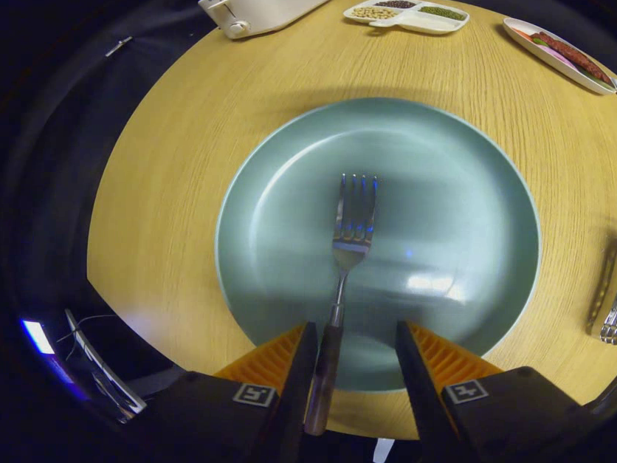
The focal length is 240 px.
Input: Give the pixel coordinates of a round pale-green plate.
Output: <469, 180>
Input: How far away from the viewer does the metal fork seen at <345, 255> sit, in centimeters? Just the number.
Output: 14
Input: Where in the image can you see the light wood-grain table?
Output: <189, 151>
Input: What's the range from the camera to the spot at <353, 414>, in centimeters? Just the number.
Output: 14
